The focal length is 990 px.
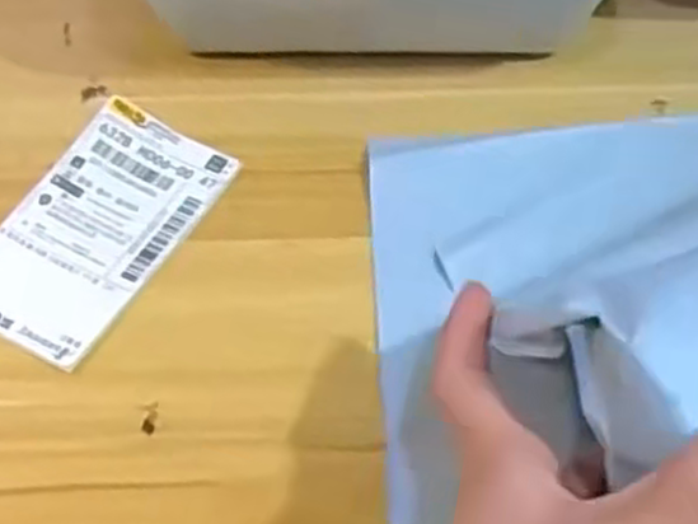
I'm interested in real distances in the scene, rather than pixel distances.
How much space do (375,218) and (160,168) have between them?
10.7 cm

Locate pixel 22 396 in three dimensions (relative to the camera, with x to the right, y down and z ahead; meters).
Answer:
(-0.134, 0.055, 0.400)

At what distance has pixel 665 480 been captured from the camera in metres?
0.242

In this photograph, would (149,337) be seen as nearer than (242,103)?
Yes

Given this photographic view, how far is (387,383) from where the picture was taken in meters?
0.403

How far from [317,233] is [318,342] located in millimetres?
57

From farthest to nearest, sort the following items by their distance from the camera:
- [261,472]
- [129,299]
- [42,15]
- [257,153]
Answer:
[42,15]
[257,153]
[129,299]
[261,472]

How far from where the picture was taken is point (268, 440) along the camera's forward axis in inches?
15.54

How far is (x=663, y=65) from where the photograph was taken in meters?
0.505

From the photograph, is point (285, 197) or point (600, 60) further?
point (600, 60)

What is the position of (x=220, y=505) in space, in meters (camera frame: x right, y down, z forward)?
(-0.049, 0.094, 0.378)

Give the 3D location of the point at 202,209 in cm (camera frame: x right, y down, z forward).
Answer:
(-6.8, -2.4, 45.6)

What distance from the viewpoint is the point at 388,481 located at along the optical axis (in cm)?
37.9

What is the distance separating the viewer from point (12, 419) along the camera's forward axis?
0.396 meters

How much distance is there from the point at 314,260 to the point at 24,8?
0.228 meters

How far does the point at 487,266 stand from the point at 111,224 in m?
0.173

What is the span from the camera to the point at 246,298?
0.431 m

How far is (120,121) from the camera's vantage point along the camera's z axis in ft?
1.568

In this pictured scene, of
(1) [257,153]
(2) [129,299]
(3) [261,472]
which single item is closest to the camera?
(3) [261,472]

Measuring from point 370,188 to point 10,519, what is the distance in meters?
0.211

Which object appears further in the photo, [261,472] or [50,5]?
[50,5]

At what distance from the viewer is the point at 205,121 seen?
19.40 inches

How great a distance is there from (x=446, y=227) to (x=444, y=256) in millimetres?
14
